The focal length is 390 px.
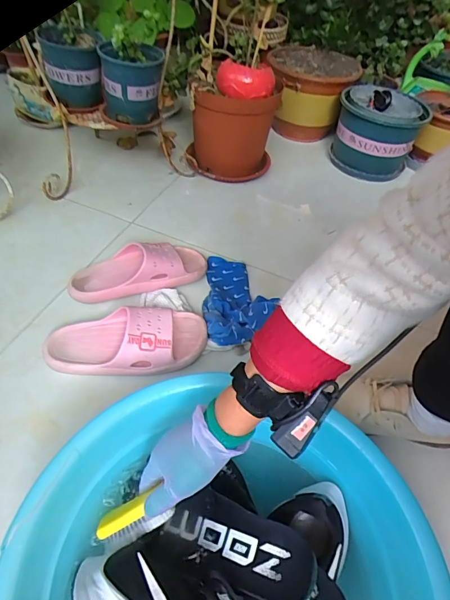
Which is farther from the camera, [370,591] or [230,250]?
[230,250]

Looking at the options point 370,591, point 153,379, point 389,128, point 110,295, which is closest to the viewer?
point 370,591

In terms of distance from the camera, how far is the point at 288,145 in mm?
1202

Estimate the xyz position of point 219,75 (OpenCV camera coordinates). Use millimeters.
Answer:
(-12, -497, 871)

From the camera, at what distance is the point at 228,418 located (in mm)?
389

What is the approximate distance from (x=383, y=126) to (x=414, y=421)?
30.25 inches

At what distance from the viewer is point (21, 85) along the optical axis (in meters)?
0.992

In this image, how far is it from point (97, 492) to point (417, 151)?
1.187m

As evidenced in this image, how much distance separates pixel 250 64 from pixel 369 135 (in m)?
0.360

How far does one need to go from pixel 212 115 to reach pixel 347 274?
711 mm

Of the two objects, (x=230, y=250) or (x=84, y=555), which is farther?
(x=230, y=250)

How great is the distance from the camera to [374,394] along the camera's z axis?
0.558 m

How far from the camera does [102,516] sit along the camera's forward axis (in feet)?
1.481

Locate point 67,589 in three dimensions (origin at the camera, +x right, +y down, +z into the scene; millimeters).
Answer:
(-162, 298, 406)

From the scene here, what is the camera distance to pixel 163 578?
39.1 centimetres

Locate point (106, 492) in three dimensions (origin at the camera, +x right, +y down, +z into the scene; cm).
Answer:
(-13.9, 22.6, 46.2)

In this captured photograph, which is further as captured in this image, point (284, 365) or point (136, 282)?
point (136, 282)

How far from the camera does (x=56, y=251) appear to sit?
816 millimetres

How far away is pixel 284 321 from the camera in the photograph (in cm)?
36.8

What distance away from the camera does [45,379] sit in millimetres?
615

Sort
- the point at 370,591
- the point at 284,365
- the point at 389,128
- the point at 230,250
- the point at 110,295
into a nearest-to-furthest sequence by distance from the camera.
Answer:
the point at 284,365, the point at 370,591, the point at 110,295, the point at 230,250, the point at 389,128

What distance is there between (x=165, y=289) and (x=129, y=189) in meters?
0.332

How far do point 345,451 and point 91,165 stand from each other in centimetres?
92.6
